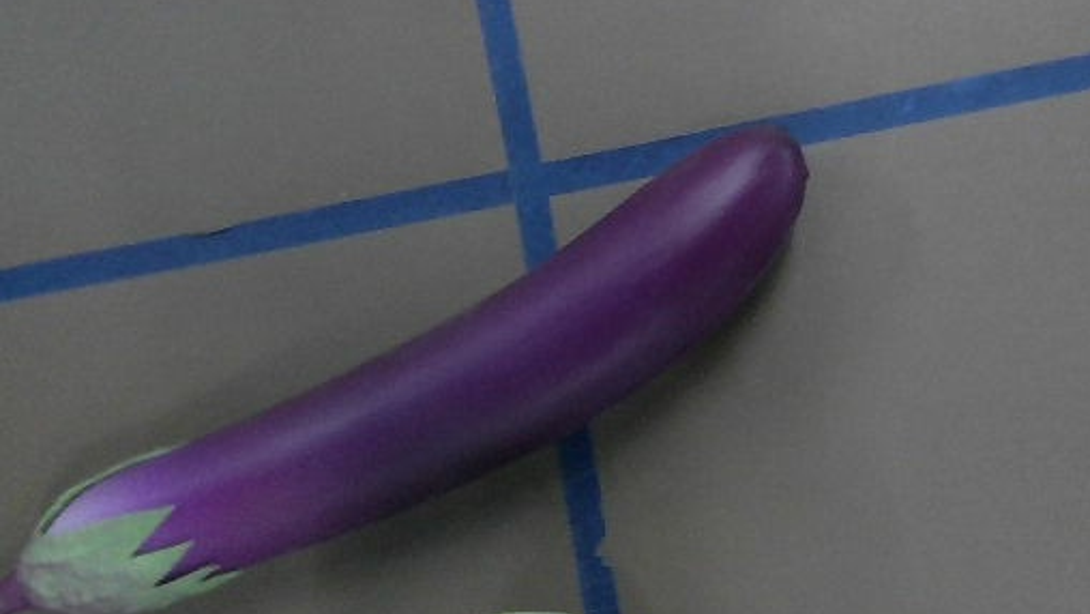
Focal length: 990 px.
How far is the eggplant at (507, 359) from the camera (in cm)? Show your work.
True span ~ 21.8 cm
Opposite edges: (47, 609), (800, 201)
Apparent span = sqrt((800 - 47)**2 + (609 - 201)**2) = 856 px
Distance from the camera = focal length * true span / apparent span = 990 * 21.8 / 856 = 25.2 cm
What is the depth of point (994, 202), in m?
0.274
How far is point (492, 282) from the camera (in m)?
0.283
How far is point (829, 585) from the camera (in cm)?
26.5
